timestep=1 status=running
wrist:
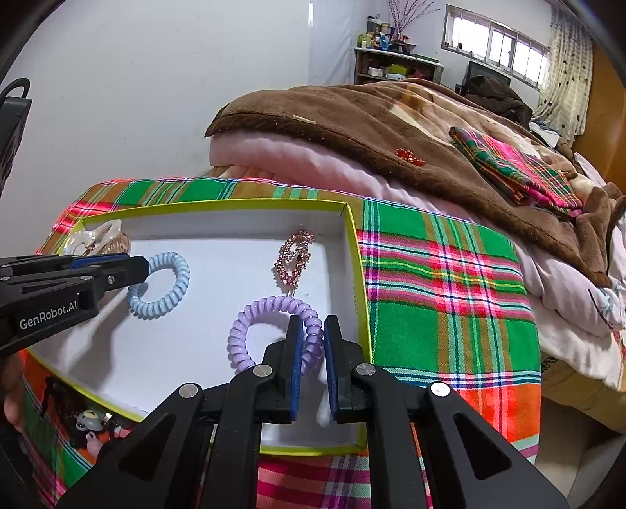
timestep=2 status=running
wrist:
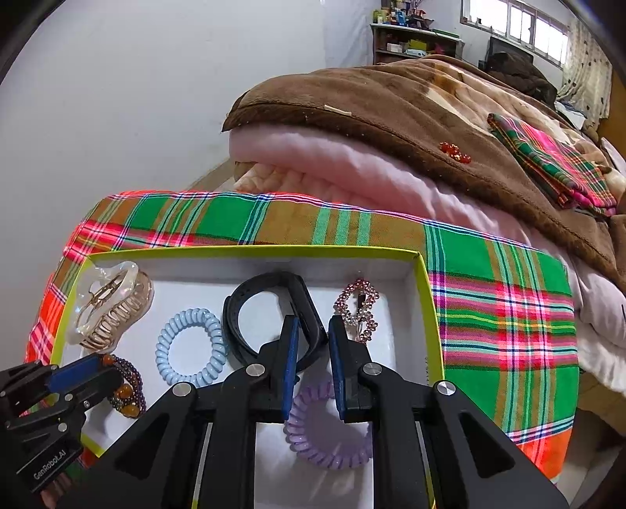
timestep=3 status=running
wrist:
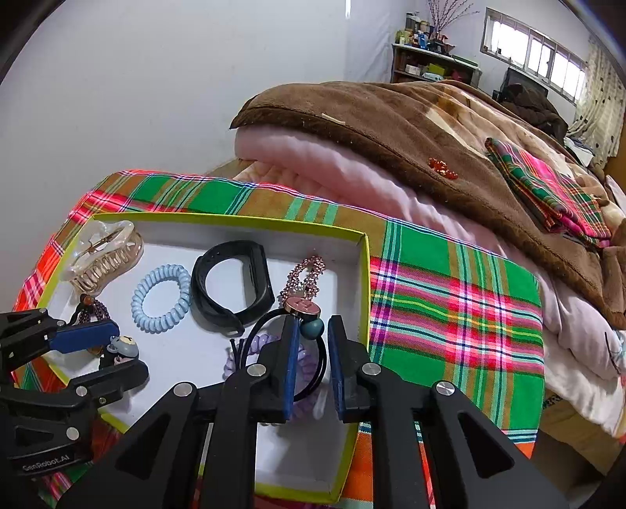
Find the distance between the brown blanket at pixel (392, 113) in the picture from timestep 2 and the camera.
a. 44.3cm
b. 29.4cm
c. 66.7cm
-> b
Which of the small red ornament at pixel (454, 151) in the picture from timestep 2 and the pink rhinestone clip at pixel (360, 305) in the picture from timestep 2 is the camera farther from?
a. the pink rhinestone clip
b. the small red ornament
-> b
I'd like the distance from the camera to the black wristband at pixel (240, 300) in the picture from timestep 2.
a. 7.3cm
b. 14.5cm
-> b
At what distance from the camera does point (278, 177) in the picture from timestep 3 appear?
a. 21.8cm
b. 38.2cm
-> b
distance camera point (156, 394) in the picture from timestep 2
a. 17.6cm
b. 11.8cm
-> b
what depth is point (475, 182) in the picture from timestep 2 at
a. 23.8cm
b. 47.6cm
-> a
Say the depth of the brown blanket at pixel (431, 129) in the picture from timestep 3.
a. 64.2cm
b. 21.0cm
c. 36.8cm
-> c
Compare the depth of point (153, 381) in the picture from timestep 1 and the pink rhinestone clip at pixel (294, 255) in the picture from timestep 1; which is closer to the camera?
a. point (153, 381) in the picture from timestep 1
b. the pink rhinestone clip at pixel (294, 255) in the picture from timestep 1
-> a
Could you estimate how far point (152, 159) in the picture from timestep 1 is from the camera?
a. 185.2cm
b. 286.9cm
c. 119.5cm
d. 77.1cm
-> d
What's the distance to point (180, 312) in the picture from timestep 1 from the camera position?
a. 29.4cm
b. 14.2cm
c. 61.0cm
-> b
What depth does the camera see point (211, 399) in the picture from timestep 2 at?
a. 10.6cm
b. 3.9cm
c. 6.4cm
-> c
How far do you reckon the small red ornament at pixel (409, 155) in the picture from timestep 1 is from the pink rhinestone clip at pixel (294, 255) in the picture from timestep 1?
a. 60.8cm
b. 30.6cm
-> b
